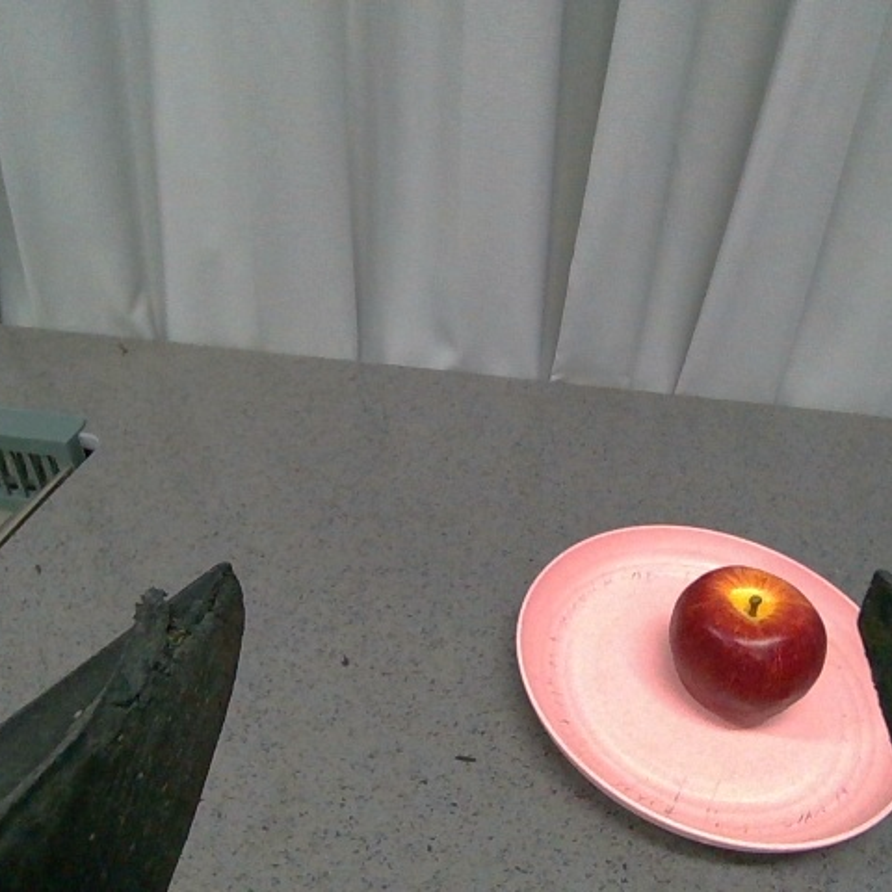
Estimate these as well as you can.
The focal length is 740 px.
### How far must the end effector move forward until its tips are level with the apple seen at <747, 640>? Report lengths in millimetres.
Approximately 205 mm.

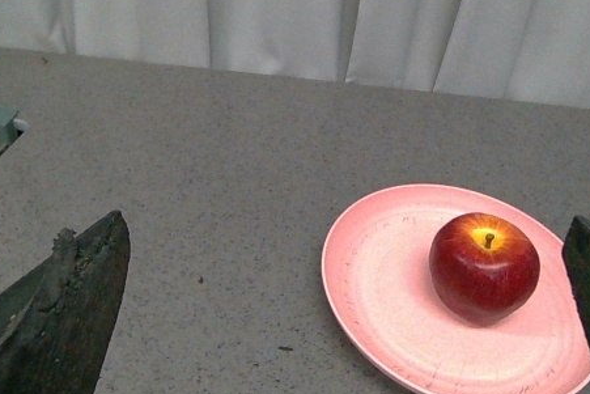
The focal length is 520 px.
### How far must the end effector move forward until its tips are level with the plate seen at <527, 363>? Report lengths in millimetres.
Approximately 174 mm.

